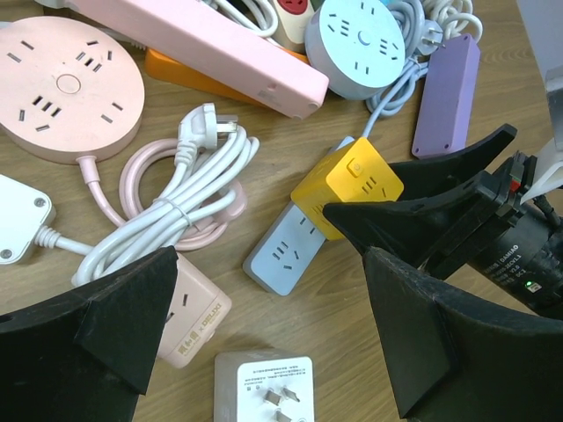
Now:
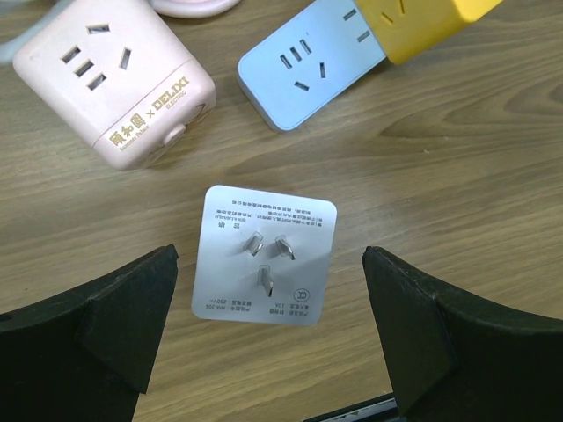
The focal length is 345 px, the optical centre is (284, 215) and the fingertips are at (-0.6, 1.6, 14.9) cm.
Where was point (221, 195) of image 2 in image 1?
[246, 369]
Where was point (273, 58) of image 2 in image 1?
[268, 256]
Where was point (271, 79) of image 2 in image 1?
[270, 268]
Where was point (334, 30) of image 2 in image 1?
[297, 231]
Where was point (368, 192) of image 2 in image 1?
[316, 334]
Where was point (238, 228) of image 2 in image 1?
[259, 388]
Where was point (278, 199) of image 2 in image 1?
[278, 363]
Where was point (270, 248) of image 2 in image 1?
[279, 396]
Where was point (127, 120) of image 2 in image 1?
[188, 336]
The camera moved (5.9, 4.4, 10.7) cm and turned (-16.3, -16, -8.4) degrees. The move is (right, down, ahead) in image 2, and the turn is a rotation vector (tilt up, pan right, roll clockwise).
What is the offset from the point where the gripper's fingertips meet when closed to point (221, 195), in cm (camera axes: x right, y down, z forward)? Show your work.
In image 1: (246, 369)
Lens distortion: small
Without the rotation = (246, 369) rotated by (16.3, 16, 8.4) degrees = (329, 262)
Parallax in x = 329 - 221 = 108 px
Pixels from centre = 329 - 284 = 45 px
Depth = (focal length * move right - pixels from centre * move ahead) / parallax = (345 * 5.9 - 45 * 10.7) / 108 = (2035.5 - 481.5) / 108 = 1554 / 108 = 14.4 cm
Right of the camera = (x - centre x) * depth / focal length = (221 - 284) * 14.4 / 345 = -2.6 cm
Down from the camera = (y - centre y) * depth / focal length = (195 - 215) * 14.4 / 345 = -0.8 cm
Offset = (right, down, depth) - fingertips = (-2.6, -0.8, 14.4) - (-0.6, 1.6, 14.9) = (-2.0, -2.4, -0.5) cm
If I closed now, would that point be between the fingertips? no
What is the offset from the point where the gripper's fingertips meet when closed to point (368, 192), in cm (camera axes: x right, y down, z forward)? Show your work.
In image 1: (316, 334)
Lens distortion: small
Without the rotation = (316, 334) rotated by (16.3, 16, 8.4) degrees = (403, 246)
Parallax in y = 246 - 192 = 54 px
Pixels from centre = 246 - 215 = 31 px
Depth = (focal length * move down - pixels from centre * move ahead) / parallax = (345 * 4.4 - 31 * 10.7) / 54 = (1518 - 331.7) / 54 = 1186.3 / 54 = 22.0 cm
Right of the camera = (x - centre x) * depth / focal length = (368 - 284) * 22.0 / 345 = 5.4 cm
Down from the camera = (y - centre y) * depth / focal length = (192 - 215) * 22.0 / 345 = -1.5 cm
Offset = (right, down, depth) - fingertips = (5.4, -1.5, 22.0) - (-0.6, 1.6, 14.9) = (6.0, -3.1, 7.1) cm
If I closed now, would that point be between the fingertips? no
